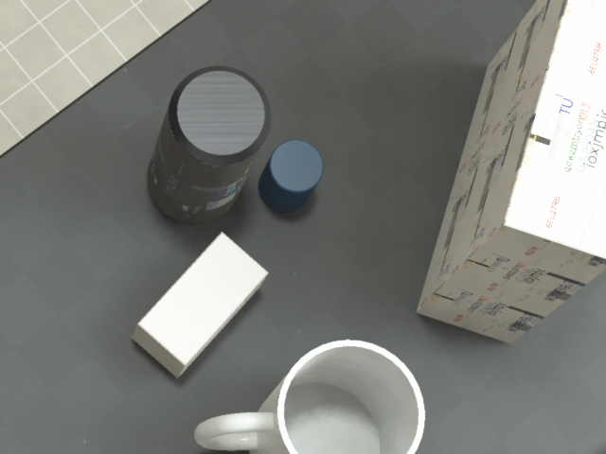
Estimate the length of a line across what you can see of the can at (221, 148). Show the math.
Physical size ≈ 5.2 cm
Edge pixels: (161, 129), (255, 160)
Size in the image = √((255 − 161)² + (160 − 129)²) = 99 px
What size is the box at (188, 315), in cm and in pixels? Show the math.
Physical size ≈ 7.6 cm
Edge pixels: (153, 355), (245, 253)
Size in the image = √((245 − 153)² + (355 − 253)²) = 137 px
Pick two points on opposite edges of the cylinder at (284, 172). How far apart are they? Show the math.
Physical size ≈ 2.9 cm
Edge pixels: (267, 163), (314, 189)
Size in the image = √((314 − 267)² + (189 − 163)²) = 54 px
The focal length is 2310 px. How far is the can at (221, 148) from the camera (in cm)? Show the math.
Distance from the camera = focal length × physical size ÷ size in the image = 2310 × 5.2 ÷ 99 = 121.3 cm
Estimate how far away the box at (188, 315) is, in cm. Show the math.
Distance from the camera = focal length × physical size ÷ size in the image = 2310 × 7.6 ÷ 137 = 128.1 cm
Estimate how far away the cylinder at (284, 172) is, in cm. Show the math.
Distance from the camera = focal length × physical size ÷ size in the image = 2310 × 2.9 ÷ 54 = 124.1 cm
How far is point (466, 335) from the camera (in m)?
1.308
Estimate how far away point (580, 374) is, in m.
1.313
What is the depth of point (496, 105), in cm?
125.9
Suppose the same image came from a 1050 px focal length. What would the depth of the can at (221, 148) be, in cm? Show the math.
Distance from the camera = focal length × physical size ÷ size in the image = 1050 × 5.2 ÷ 99 = 55.2 cm
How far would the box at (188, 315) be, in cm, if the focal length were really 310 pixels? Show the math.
Distance from the camera = focal length × physical size ÷ size in the image = 310 × 7.6 ÷ 137 = 17.2 cm
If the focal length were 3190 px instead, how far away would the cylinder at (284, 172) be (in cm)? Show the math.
Distance from the camera = focal length × physical size ÷ size in the image = 3190 × 2.9 ÷ 54 = 171.3 cm
